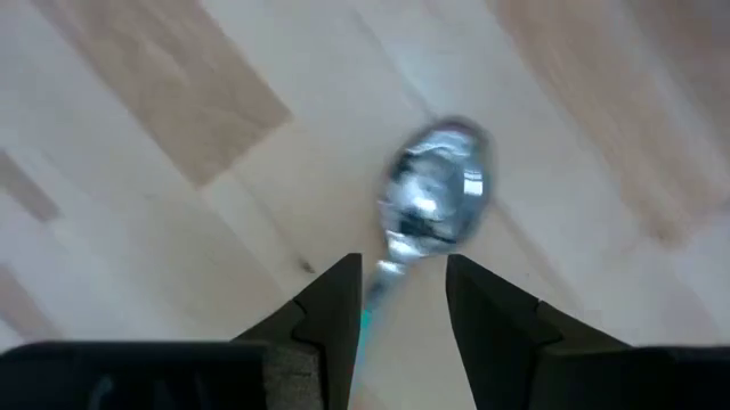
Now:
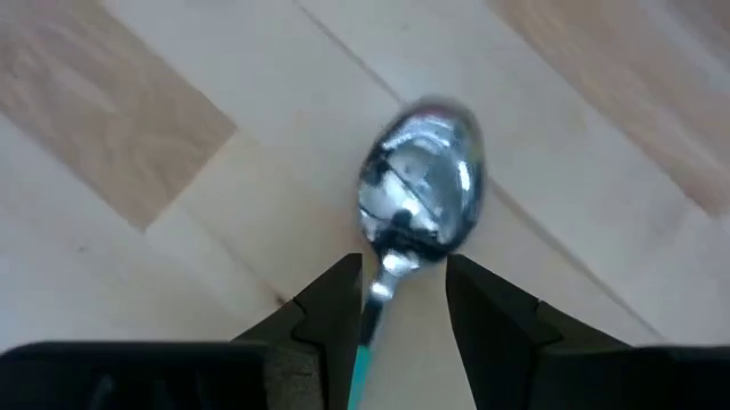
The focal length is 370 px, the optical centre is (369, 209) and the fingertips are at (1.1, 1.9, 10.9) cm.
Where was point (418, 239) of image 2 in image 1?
[428, 232]
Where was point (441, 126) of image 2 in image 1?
[461, 142]
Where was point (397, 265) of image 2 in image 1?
[406, 251]
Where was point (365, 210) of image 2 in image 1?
[387, 201]
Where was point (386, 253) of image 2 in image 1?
[398, 239]
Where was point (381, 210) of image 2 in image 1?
[398, 204]
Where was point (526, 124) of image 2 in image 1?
[530, 148]
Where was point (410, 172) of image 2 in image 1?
[429, 175]
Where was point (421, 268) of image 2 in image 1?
[426, 257]
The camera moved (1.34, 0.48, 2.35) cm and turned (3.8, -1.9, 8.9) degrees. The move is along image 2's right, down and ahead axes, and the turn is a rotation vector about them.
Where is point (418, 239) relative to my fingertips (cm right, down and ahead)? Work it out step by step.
Same point in image 1: (428, 232)
Lens distortion: small
Corrected for the turn = (428, 232) rotated by (-3.8, 1.9, -8.9) degrees = (446, 246)
Shift in x = 446 - 418 = 28 px
Pixels from centre = 446 - 369 = 77 px
Depth = (focal length * move right - pixels from centre * move ahead) / shift = (370 * 1.34 - 77 * 2.35) / 28 = (495.8 - 180.95) / 28 = 314.85 / 28 = 11.2 cm
Right of the camera = (x - centre x) * depth / focal length = (418 - 369) * 11.2 / 370 = 1.5 cm
Down from the camera = (y - centre y) * depth / focal length = (239 - 209) * 11.2 / 370 = 0.9 cm
Offset = (right, down, depth) - fingertips = (1.5, 0.9, 11.2) - (1.1, 1.9, 10.9) = (0.4, -1.0, 0.3) cm
Would closing now pinch that exact spot? maybe
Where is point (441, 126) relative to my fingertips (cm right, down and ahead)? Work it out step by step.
Same point in image 1: (461, 142)
Lens distortion: small
Corrected for the turn = (461, 142) rotated by (-3.8, 1.9, -8.9) degrees = (463, 152)
Shift in y = 152 - 126 = 26 px
Pixels from centre = 152 - 209 = -57 px
Depth = (focal length * move down - pixels from centre * move ahead) / shift = (370 * 0.48 - (-57) * 2.35) / 26 = (177.6 - (-133.95)) / 26 = 311.55 / 26 = 12.0 cm
Right of the camera = (x - centre x) * depth / focal length = (441 - 369) * 12.0 / 370 = 2.3 cm
Down from the camera = (y - centre y) * depth / focal length = (126 - 209) * 12.0 / 370 = -2.7 cm
Offset = (right, down, depth) - fingertips = (2.3, -2.7, 12.0) - (1.1, 1.9, 10.9) = (1.2, -4.6, 1.1) cm
Would closing now pinch that exact spot? no
